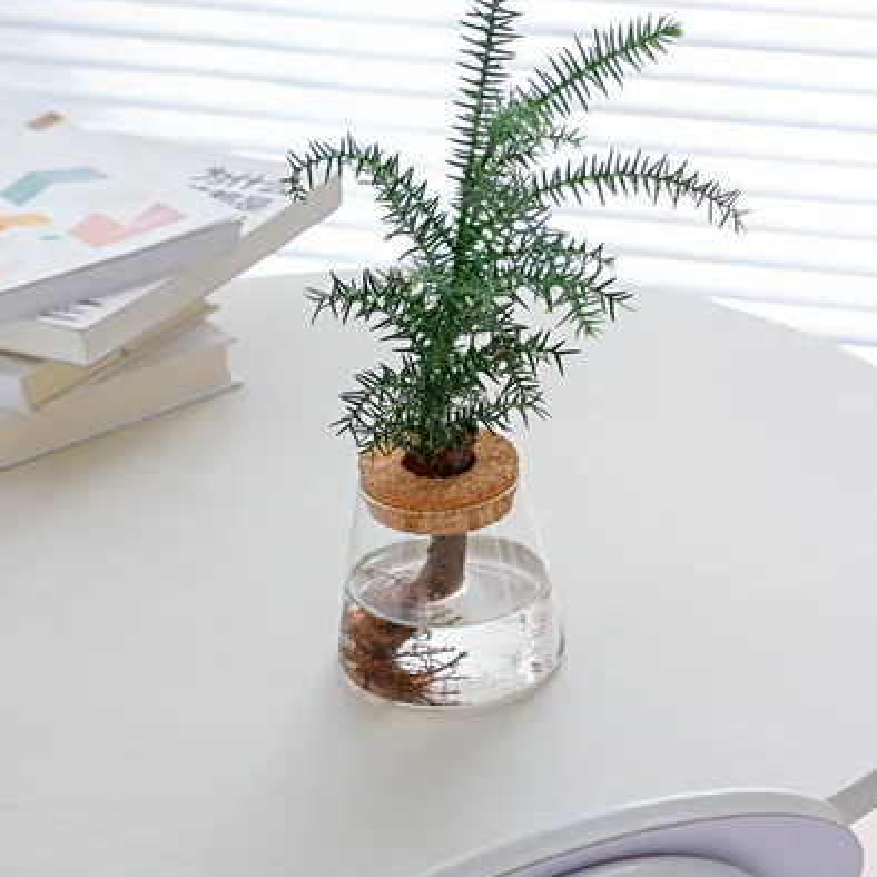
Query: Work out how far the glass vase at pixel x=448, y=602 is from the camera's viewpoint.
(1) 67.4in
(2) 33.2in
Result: (1)
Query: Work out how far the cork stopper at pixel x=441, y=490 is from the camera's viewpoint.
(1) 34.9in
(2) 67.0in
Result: (2)
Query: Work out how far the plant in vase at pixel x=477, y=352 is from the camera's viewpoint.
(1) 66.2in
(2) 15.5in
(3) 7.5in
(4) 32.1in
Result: (1)
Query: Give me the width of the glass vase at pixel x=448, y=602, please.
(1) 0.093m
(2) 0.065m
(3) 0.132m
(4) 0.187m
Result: (3)
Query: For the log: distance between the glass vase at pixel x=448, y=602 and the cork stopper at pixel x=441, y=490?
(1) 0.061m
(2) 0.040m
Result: (1)
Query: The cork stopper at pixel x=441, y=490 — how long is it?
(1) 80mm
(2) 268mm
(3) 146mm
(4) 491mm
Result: (1)
